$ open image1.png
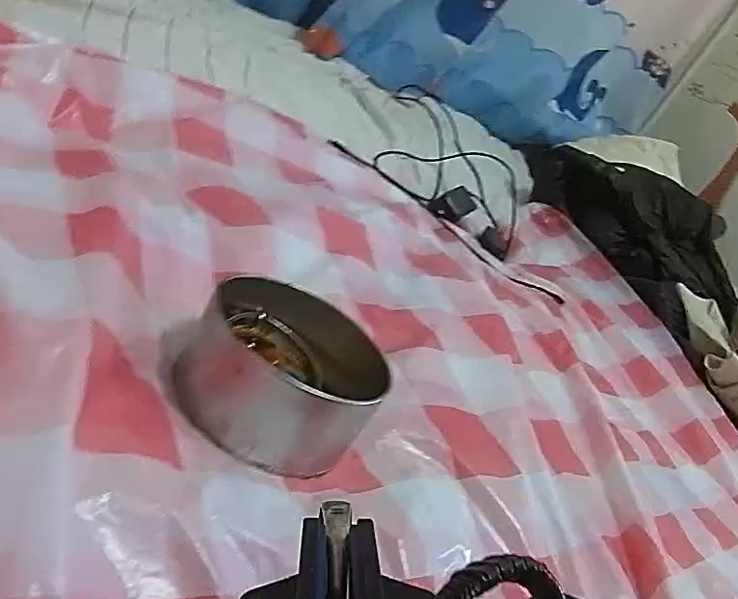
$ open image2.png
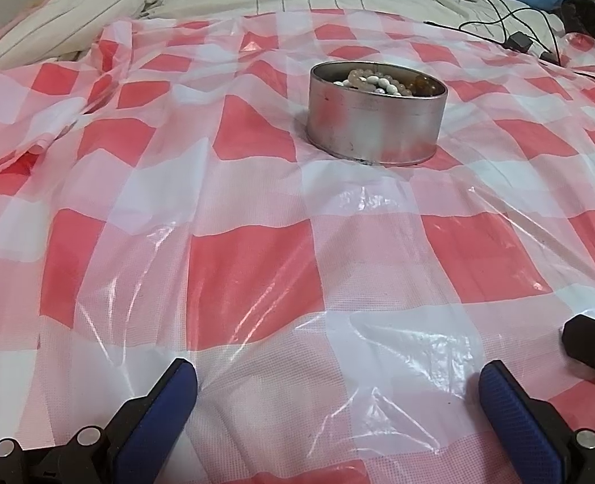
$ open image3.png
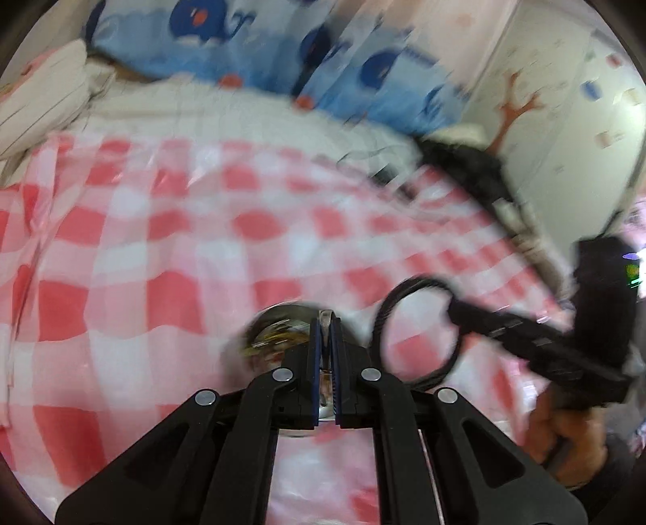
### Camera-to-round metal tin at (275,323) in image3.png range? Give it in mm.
174

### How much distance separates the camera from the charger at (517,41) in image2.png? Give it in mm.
543

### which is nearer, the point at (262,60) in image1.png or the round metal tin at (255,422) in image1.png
round metal tin at (255,422) in image1.png

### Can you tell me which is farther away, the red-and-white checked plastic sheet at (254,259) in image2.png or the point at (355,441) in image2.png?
red-and-white checked plastic sheet at (254,259) in image2.png

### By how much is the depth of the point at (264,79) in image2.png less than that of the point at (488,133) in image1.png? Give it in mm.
918

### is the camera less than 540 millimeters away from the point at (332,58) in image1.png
no

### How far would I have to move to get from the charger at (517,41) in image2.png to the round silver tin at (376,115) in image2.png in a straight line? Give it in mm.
642

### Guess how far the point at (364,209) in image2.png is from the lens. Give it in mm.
167

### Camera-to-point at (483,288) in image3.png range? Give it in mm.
404

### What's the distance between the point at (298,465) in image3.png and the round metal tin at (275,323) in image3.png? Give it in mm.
107

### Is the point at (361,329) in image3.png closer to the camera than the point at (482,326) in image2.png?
no

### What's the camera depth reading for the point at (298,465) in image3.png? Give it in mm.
129

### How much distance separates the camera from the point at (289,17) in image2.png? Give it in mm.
470

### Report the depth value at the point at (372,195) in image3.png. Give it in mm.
493

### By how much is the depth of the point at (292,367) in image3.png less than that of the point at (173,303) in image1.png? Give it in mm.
223

